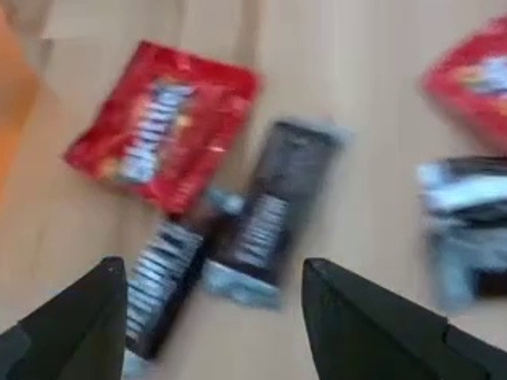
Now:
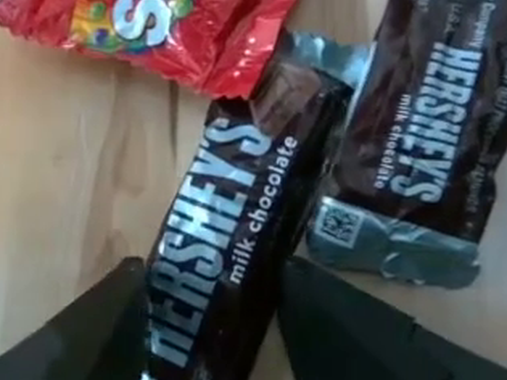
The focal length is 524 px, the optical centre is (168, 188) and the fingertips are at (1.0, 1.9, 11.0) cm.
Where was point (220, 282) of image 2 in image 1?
[158, 299]
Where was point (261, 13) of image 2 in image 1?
[194, 173]
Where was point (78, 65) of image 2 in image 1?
[102, 188]
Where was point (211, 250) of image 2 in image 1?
[156, 284]
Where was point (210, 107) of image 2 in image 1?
[164, 216]
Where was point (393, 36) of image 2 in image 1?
[251, 191]
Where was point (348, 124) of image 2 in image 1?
[226, 229]
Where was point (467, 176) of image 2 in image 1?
[276, 256]
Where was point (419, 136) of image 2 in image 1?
[256, 236]
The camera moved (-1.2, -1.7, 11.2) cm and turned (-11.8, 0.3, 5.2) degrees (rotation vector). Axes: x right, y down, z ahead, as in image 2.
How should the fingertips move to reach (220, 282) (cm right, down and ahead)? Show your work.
Same point in image 1: (158, 299)
Lens distortion: small
With the camera's turn undone = (158, 299) rotated by (11.8, -0.3, -5.2) degrees = (161, 190)
Disparity in y = 190 - 282 = -92 px
Pixels from centre = 190 - 188 = 2 px
Depth = (focal length * move down - pixels from centre * move ahead) / disparity = (524 * (-1.7) - 2 * 11.2) / (-92) = (-890.8 - 22.4) / (-92) = -913.2 / (-92) = 9.9 cm
Right of the camera = (x - centre x) * depth / focal length = (220 - 168) * 9.9 / 524 = 1.0 cm
Down from the camera = (y - centre y) * depth / focal length = (282 - 188) * 9.9 / 524 = 1.8 cm
Offset = (right, down, depth) - fingertips = (1.0, 1.8, 9.9) - (1.0, 1.9, 11.0) = (0.0, -0.1, -1.1) cm
Would closing now pinch that exact spot? yes
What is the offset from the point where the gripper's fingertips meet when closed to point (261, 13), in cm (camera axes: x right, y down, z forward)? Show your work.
Same point in image 1: (194, 173)
Lens distortion: small
With the camera's turn undone = (194, 173) rotated by (11.8, -0.3, -5.2) degrees = (185, 61)
Disparity in x = 185 - 261 = -76 px
Pixels from centre = 185 - 168 = 17 px
Depth = (focal length * move right - pixels from centre * move ahead) / disparity = (524 * (-1.2) - 17 * 11.2) / (-76) = (-628.8 - 190.4) / (-76) = -819.2 / (-76) = 10.8 cm
Right of the camera = (x - centre x) * depth / focal length = (261 - 168) * 10.8 / 524 = 1.9 cm
Down from the camera = (y - centre y) * depth / focal length = (13 - 188) * 10.8 / 524 = -3.6 cm
Offset = (right, down, depth) - fingertips = (1.9, -3.6, 10.8) - (1.0, 1.9, 11.0) = (0.9, -5.5, -0.2) cm
Would closing now pinch that exact spot? no
